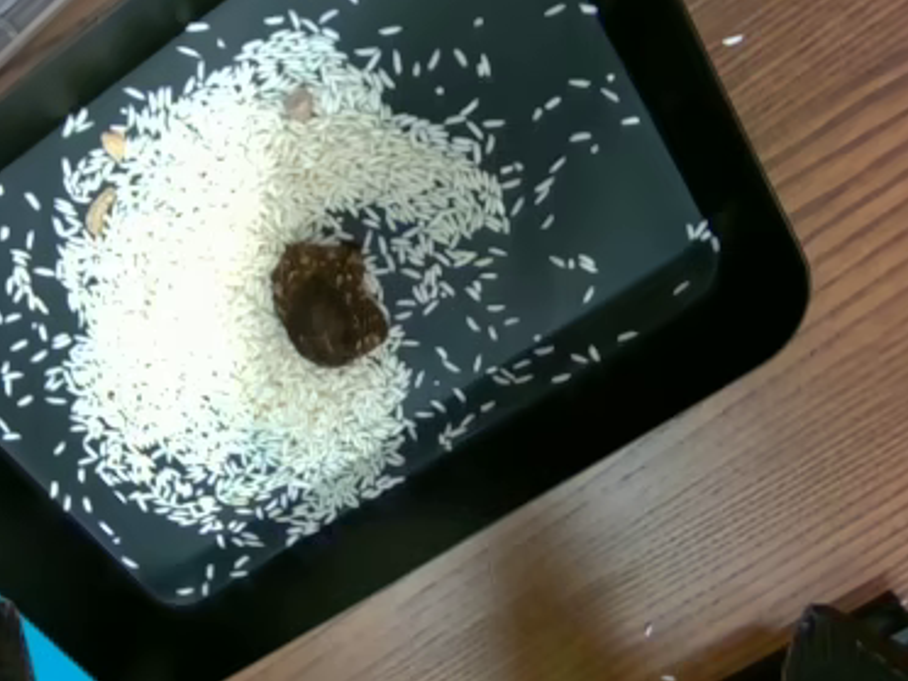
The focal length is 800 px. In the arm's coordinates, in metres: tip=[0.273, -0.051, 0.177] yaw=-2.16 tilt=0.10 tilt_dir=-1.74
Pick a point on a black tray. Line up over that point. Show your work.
Black tray: at (152, 643)
Going straight down, the gripper lands at: (357, 253)
Error right in the image ~ -0.081 m
Error up in the image ~ -0.148 m
Image right, in the arm's axes = (cos(yaw), sin(yaw)) = (cos(-2.16), sin(-2.16)) = (-0.556, -0.831)
Image up, in the arm's axes = (-sin(yaw), cos(yaw)) = (0.831, -0.556)
Move = error right * image right + error up * image up = -0.081 * (-0.556, -0.831) + (-0.148) * (0.831, -0.556) = (-0.078, 0.150) m
New position = tip + move = (0.273, -0.051) + (-0.078, 0.150) = (0.195, 0.099) m
Length of the move = sqrt((-0.078)**2 + 0.150**2) = 0.169 m
Lined up to begin with (within 0.02 m)? 0.169 >= 0.02, so no
